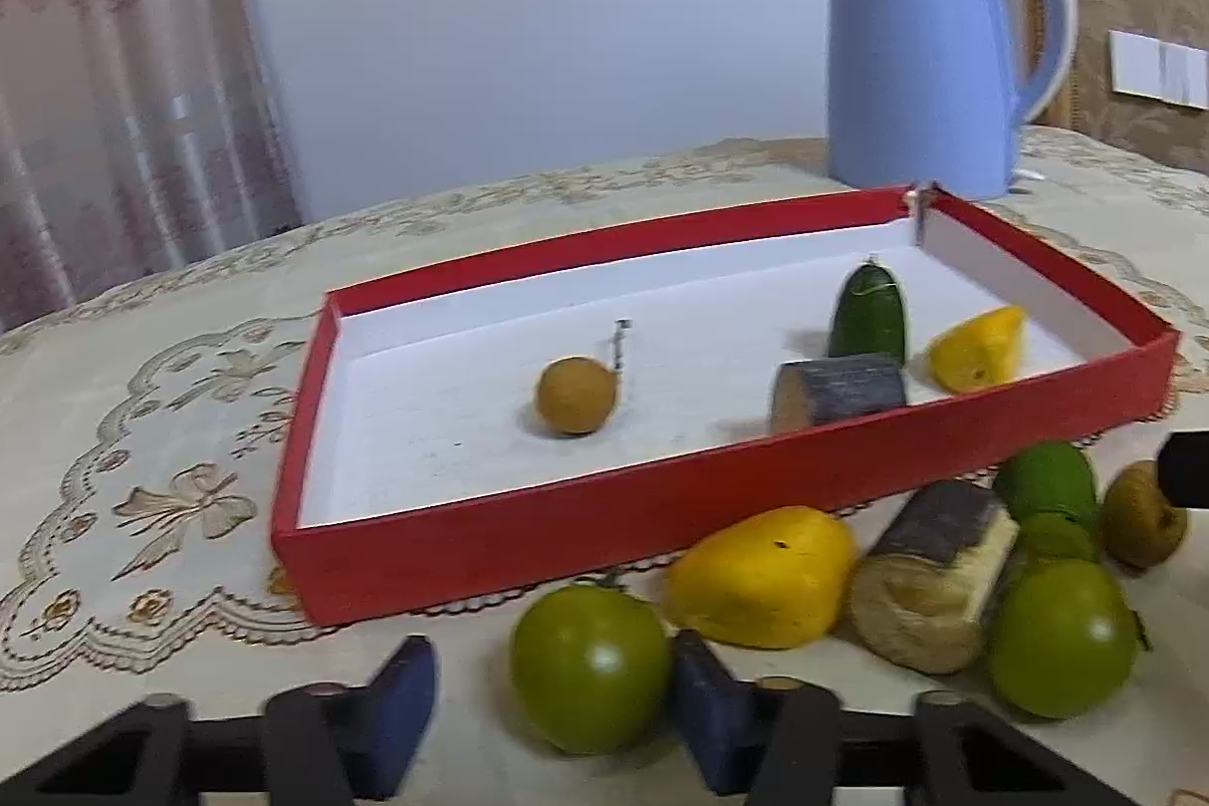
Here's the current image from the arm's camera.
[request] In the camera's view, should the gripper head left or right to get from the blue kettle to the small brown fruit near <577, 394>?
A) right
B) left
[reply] B
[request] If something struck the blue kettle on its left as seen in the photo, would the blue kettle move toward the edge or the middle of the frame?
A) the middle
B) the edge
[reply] B
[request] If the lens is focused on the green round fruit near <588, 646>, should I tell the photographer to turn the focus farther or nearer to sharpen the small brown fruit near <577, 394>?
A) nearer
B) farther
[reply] B
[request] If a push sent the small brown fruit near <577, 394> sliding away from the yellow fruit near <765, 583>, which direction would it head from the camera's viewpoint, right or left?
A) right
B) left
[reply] B
